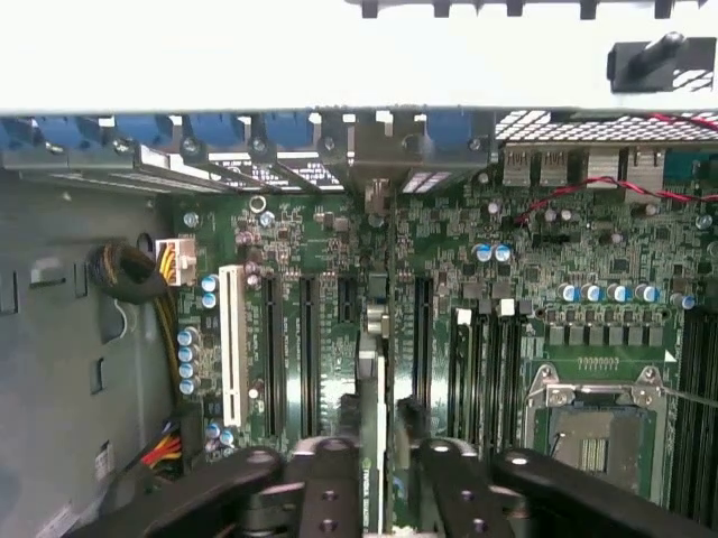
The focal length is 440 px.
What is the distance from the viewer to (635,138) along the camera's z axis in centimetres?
18.8

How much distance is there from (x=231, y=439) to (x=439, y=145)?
203 millimetres

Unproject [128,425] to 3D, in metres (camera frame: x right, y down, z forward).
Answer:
(-0.111, 0.073, 0.211)

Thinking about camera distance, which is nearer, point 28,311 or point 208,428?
point 28,311

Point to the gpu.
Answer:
[375,370]

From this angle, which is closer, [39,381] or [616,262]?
[39,381]

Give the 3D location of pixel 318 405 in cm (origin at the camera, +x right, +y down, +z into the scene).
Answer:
(-2.2, 7.3, 24.5)

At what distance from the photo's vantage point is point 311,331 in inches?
9.51

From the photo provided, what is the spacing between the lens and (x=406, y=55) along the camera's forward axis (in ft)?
0.271

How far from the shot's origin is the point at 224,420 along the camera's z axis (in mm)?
236

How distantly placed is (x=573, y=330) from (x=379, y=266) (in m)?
0.107

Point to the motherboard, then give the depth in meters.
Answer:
[528,280], 0.234 meters

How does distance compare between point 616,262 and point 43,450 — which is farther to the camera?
point 616,262

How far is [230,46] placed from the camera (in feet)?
0.274

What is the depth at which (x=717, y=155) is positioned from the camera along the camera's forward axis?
0.215 meters

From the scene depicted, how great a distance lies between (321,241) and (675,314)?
0.193 m

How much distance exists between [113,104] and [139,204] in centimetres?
14.6

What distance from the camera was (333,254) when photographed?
0.238m

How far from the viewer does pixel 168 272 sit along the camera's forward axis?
8.34 inches
